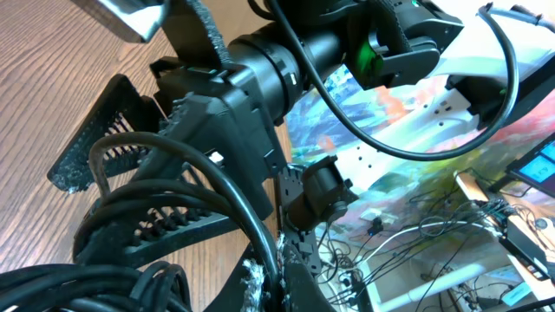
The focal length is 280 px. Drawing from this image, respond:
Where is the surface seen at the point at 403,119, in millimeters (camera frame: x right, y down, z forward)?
(186, -55, 417)

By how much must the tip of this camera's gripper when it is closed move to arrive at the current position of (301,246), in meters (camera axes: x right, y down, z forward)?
(0.040, 0.121, 0.388)

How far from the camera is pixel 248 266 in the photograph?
7.2 centimetres

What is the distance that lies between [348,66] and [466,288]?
253.5 centimetres

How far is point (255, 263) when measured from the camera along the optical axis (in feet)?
0.246

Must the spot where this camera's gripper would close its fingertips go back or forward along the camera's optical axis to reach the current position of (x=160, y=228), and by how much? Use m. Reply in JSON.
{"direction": "forward", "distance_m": 0.024}

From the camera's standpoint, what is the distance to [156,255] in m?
0.119

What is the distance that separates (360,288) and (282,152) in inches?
70.24

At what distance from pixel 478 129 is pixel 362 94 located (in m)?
0.691

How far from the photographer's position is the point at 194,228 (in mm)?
125

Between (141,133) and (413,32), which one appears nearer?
(141,133)

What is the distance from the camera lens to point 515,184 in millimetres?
1385

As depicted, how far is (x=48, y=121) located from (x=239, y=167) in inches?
17.53

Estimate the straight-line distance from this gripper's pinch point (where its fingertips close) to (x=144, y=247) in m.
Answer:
0.058

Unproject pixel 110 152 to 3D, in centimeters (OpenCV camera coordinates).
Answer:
(-11.2, -0.2, 18.6)

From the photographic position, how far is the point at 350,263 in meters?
1.780

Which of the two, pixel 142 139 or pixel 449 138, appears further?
pixel 449 138

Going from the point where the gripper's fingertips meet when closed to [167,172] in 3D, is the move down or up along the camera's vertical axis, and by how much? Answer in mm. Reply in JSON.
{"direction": "up", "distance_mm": 27}

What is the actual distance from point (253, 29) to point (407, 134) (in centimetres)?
58.3

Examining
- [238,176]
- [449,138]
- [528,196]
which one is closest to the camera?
[238,176]

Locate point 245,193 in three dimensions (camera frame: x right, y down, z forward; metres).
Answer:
(-0.015, 0.017, 0.132)

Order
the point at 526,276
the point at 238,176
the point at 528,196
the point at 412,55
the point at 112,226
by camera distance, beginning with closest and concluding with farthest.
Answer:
the point at 112,226
the point at 238,176
the point at 412,55
the point at 526,276
the point at 528,196

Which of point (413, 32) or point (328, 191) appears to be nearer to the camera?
point (413, 32)

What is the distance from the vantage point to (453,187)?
1.444 meters

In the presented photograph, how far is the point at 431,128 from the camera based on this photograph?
38.8 centimetres

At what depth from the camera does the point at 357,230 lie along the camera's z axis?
1.794m

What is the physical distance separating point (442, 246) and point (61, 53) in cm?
222.4
